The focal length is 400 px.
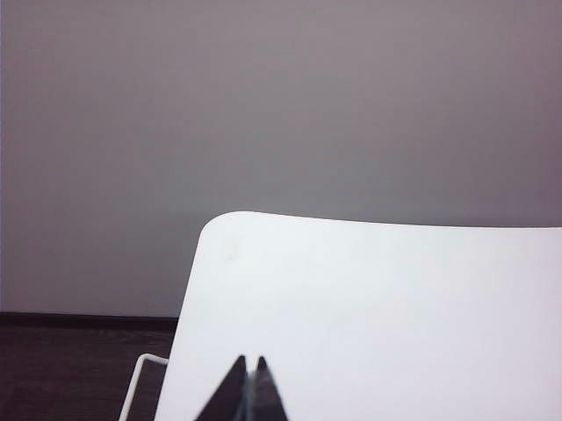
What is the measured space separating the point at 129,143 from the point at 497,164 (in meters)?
0.742

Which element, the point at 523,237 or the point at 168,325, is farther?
the point at 168,325

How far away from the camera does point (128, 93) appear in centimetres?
72.9

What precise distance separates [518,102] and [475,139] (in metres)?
0.096

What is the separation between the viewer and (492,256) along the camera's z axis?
44.0cm

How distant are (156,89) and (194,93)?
0.068 m

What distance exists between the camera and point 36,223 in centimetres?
90.4

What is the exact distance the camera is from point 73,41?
2.218 ft

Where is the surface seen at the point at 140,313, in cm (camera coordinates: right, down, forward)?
(-41.0, 28.2, 110.6)

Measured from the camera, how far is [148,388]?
338mm

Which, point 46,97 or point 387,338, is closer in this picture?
point 387,338

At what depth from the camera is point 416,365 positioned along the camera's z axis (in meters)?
0.329

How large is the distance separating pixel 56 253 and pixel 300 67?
28.56 inches

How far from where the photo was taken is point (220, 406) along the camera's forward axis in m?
0.079

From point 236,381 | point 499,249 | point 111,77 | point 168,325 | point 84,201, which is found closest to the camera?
point 236,381

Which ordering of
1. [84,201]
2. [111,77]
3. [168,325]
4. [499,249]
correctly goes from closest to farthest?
1. [499,249]
2. [111,77]
3. [84,201]
4. [168,325]

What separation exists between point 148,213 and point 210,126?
10.40 inches

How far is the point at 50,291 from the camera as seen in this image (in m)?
1.045

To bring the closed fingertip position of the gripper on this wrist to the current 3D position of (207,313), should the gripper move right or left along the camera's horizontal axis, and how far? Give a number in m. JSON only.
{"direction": "left", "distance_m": 0.065}

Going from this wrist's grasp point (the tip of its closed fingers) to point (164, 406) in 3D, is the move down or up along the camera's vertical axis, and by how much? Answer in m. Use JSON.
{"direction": "down", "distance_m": 0.106}

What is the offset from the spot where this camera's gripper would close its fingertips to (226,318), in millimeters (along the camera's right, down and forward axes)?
(-47, 60, 267)

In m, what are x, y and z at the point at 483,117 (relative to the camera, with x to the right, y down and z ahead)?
(0.369, -0.178, 0.759)

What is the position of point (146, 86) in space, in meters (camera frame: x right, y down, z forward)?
(-0.256, -0.226, 0.722)

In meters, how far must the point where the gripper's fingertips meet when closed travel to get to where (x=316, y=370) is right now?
0.248

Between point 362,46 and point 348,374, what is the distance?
55.3 centimetres

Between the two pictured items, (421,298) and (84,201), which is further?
(84,201)

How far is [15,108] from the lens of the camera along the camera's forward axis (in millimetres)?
742
